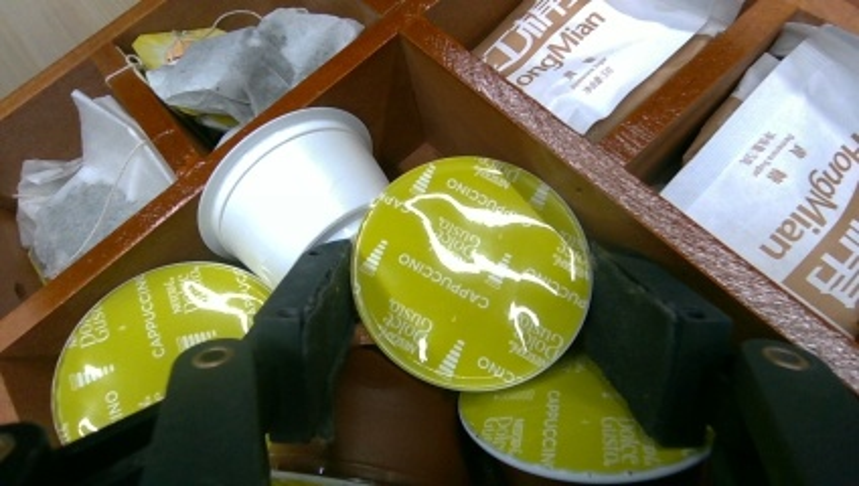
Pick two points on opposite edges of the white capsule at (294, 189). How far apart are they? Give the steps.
True size ~ 4.9 cm
Edge pixels: (208, 244), (372, 140)
Apparent size = sqrt((372 - 208)**2 + (244 - 140)**2) = 194 px
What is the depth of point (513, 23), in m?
0.13
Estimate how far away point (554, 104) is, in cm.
11.3
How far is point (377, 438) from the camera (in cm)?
7.7
